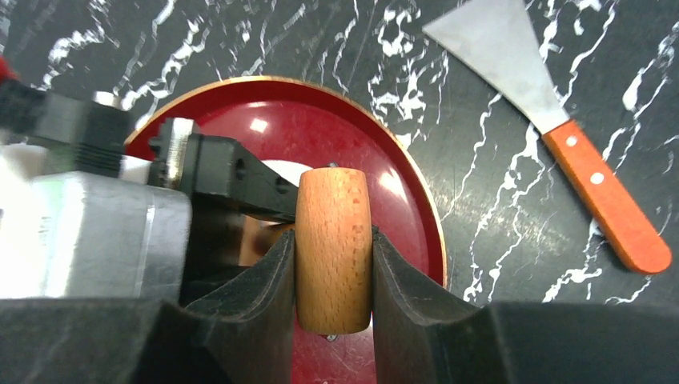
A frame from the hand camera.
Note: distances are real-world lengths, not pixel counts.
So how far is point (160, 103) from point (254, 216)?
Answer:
0.231 m
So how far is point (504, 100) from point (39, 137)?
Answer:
0.283 m
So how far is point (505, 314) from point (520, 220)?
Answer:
0.250 m
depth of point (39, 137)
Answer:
0.069 m
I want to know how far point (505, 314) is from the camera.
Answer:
0.037 m
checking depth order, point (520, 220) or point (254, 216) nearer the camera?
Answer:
point (254, 216)
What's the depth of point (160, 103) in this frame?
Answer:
0.328 m
